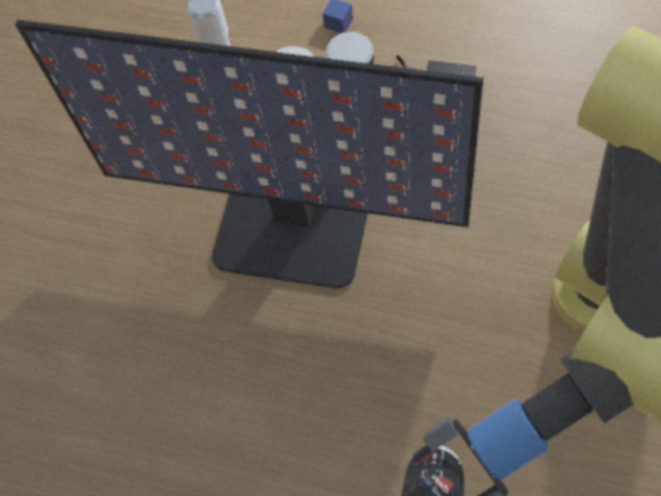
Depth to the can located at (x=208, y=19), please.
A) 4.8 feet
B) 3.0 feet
A
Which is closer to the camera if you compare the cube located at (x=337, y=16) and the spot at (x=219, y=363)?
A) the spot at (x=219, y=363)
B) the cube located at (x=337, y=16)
A
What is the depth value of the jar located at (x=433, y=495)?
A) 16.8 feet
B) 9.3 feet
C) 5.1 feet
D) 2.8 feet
D
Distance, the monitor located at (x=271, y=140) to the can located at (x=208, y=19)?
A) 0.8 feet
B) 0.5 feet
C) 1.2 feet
C
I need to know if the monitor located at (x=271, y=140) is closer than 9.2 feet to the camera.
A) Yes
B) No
A
